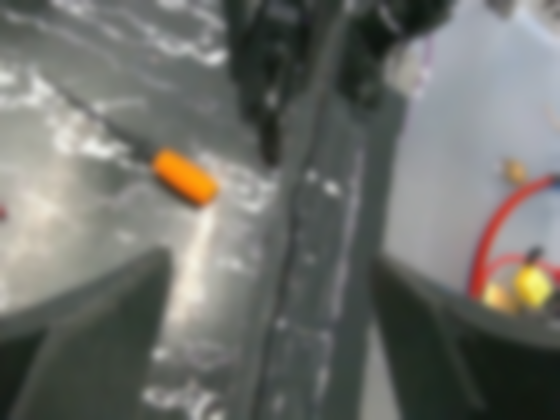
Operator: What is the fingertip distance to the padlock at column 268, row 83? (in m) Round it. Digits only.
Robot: 0.06
